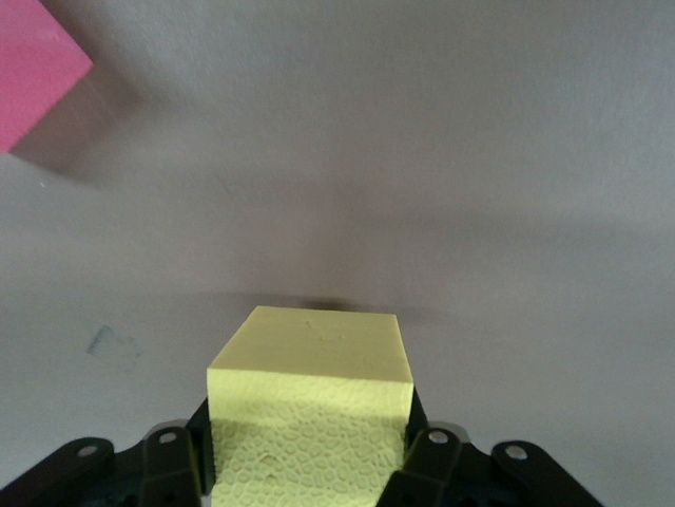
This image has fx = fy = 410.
Operator: depth of point 467,76
Answer in millimeters. A rough figure will do. Leave out the unit.
Robot: 175
Operator: Compute the depth of point 354,207 in camera coordinates. Answer in millimeters. A rough figure will do. Leave out the unit.
Robot: 190
Operator: What's the z-distance of point 388,369 from the camera (millimeters)? A rough figure will do. Leave out the unit.
Robot: 124
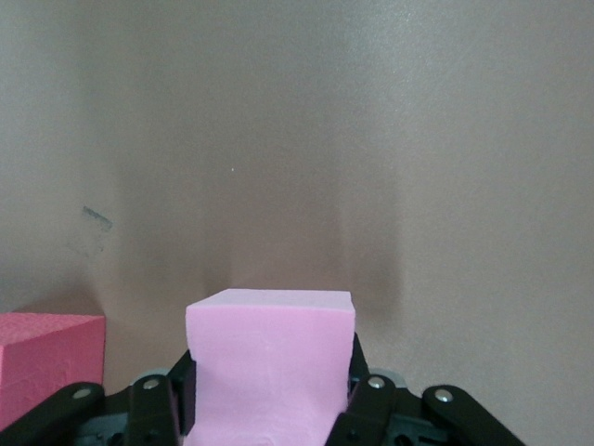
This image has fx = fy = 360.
Operator: depth of point 540,192
Answer in millimeters. A rough figure will do. Leave out the unit.
Robot: 173
Operator: Compute the depth of point 227,114 in camera coordinates. Answer in millimeters. A rough figure will do. Leave out the unit.
Robot: 192
Operator: What's the z-distance of point 220,366 from the camera (millimeters)? A rough figure will do. Leave out the unit.
Robot: 128
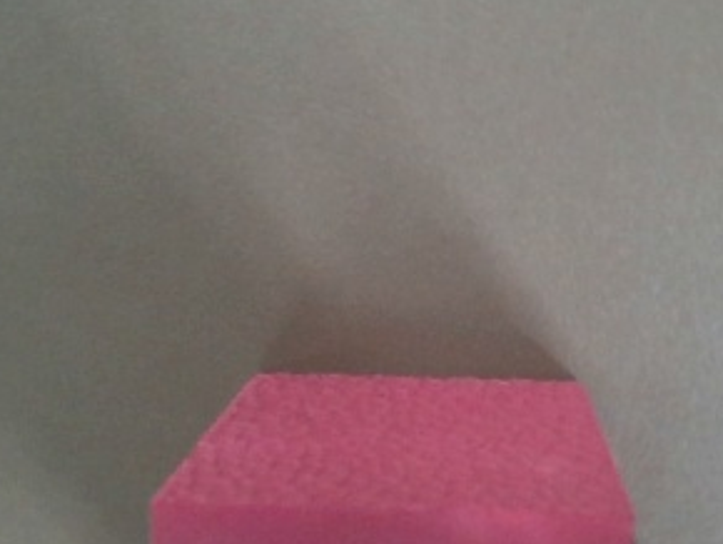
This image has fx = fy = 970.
Operator: depth of point 477,225
Answer in millimeters. A rough figure will do. Leave out the unit.
Robot: 170
Operator: Compute the depth of point 634,128 in camera coordinates. Answer in millimeters. A rough figure will do. Leave out the unit.
Robot: 164
Operator: What's the z-distance of point 664,38 from the camera (millimeters)? A rough figure will do. Leave out the unit.
Robot: 162
